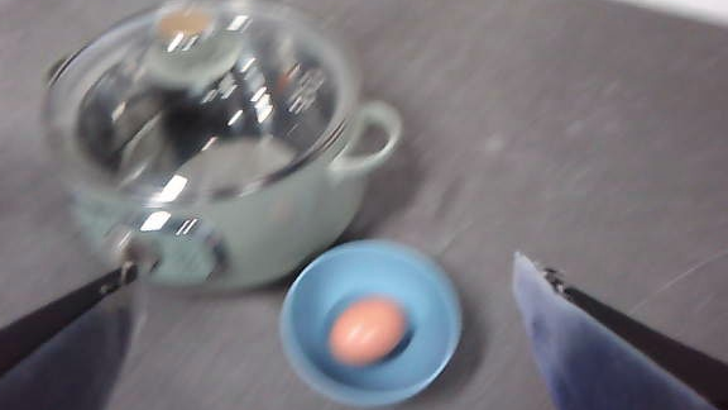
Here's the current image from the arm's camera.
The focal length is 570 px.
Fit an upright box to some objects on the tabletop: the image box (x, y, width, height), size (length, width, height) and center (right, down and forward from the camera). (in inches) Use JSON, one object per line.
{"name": "blue bowl", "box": [281, 240, 180, 166], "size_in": [4.8, 4.4, 2.1], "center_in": [0.1, 3.5, 16.6]}

